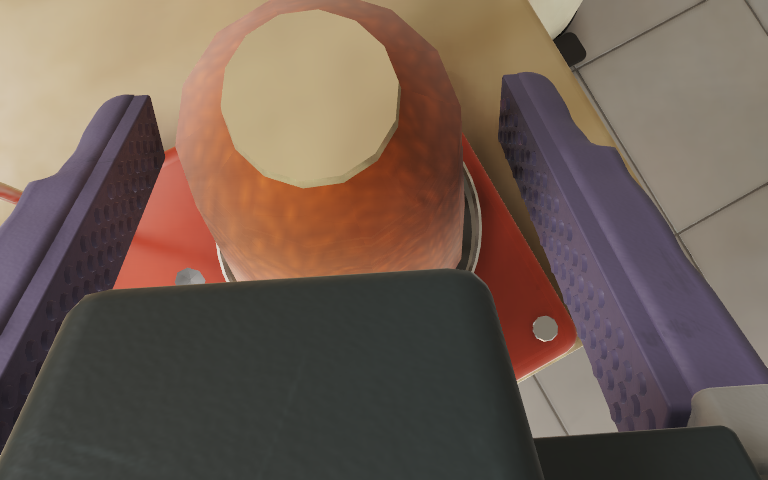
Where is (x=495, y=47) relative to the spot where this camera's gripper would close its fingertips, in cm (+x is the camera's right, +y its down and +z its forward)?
(5.9, -5.0, 12.2)

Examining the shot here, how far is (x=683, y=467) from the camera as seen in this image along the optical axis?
2.44 inches

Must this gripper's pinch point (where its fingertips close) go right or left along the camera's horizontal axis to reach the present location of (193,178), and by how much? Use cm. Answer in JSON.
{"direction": "left", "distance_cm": 2.1}

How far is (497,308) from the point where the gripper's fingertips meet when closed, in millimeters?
108

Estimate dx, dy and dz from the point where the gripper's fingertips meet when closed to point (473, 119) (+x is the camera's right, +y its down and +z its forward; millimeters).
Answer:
(49, -20, 118)

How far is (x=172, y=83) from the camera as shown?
0.284 meters

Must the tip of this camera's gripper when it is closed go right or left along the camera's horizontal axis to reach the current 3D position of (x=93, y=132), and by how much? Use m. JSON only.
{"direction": "left", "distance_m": 0.047}

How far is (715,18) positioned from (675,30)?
6.9 cm

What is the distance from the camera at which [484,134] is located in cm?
28.3

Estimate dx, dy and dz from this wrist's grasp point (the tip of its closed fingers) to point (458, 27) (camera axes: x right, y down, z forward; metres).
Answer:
(0.044, -0.059, 0.123)

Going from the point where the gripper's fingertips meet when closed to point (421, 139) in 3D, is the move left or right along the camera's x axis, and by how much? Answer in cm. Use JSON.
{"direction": "right", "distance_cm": 1.9}

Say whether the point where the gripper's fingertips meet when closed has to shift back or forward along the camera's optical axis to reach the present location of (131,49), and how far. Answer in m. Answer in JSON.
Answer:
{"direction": "forward", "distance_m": 0.121}

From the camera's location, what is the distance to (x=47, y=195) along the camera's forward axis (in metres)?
0.123

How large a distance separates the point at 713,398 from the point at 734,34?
121.5 cm

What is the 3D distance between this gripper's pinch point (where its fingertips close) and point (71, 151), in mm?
161

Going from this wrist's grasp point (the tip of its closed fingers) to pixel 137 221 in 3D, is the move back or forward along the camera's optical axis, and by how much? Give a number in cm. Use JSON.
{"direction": "back", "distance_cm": 2.1}

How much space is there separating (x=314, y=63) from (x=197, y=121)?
0.079 ft

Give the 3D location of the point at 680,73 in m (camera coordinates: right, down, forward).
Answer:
(0.473, -0.266, 1.107)

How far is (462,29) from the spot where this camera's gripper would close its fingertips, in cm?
14.4

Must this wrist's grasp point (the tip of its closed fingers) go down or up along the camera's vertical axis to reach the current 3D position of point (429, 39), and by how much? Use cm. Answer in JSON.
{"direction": "up", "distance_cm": 5.4}
